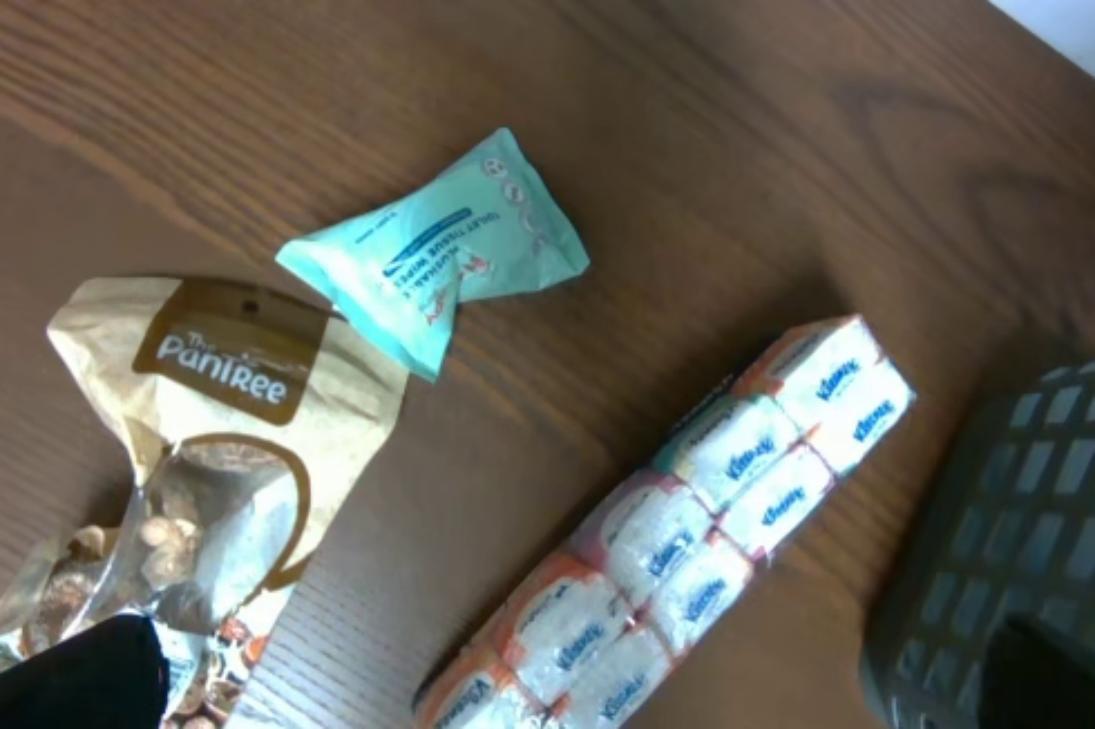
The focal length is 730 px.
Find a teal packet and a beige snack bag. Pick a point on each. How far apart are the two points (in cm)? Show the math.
Teal packet: pixel (470, 242), depth ≈ 32.5 cm
Beige snack bag: pixel (242, 390), depth ≈ 31.0 cm
Offset in the image plane ≈ 11.7 cm
Depth offset = 32.5 - 31.0 = 1.5 cm
Total distance = sqrt(offset in the image plane^2 + depth offset^2) = sqrt(11.7^2 + 1.5^2) = 11.8 cm
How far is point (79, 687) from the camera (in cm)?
7.7
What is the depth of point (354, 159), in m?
0.36
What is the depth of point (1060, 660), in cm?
7.5
